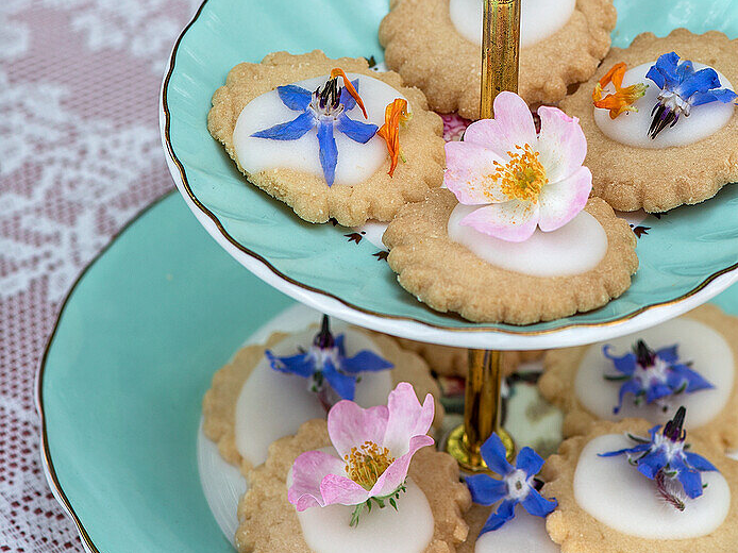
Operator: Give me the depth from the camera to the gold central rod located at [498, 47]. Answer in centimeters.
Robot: It's about 51.9 centimeters away.
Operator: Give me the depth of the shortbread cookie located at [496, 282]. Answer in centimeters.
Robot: It's about 50.3 centimeters away.
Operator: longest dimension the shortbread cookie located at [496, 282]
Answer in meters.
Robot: Maybe 0.060 meters.
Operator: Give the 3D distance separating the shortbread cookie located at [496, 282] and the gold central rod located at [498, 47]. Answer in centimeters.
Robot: About 6.2 centimeters apart.
